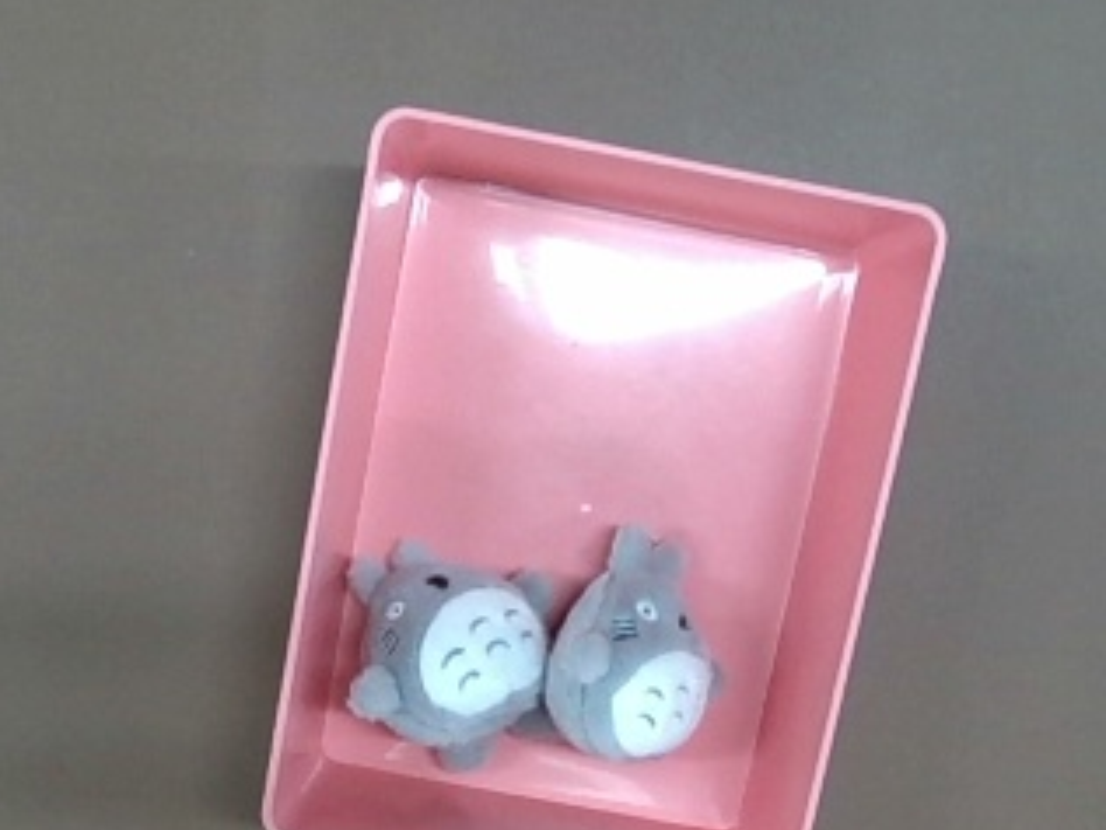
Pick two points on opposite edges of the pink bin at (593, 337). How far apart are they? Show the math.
Physical size ≈ 24.8 cm
Edges: (321, 471), (864, 574)
Size in pixels = √((864 - 321)² + (574 - 471)²) = 553 px
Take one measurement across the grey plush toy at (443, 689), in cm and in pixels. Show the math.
Physical size ≈ 9.1 cm
Edges: (439, 757), (452, 565)
Size in pixels = √((452 - 439)² + (757 - 565)²) = 192 px
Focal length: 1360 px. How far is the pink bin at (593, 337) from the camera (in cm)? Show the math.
Distance = focal length × physical size / size in pixels = 1360 × 24.8 / 553 = 61.0 cm
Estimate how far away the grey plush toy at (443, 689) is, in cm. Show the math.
Distance = focal length × physical size / size in pixels = 1360 × 9.1 / 192 = 64.5 cm
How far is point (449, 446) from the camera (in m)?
0.674
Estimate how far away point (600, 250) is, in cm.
65.5
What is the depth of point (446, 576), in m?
0.652
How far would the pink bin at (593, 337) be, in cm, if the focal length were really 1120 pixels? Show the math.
Distance = focal length × physical size / size in pixels = 1120 × 24.8 / 553 = 50.2 cm
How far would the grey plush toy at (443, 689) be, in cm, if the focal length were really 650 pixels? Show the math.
Distance = focal length × physical size / size in pixels = 650 × 9.1 / 192 = 30.8 cm
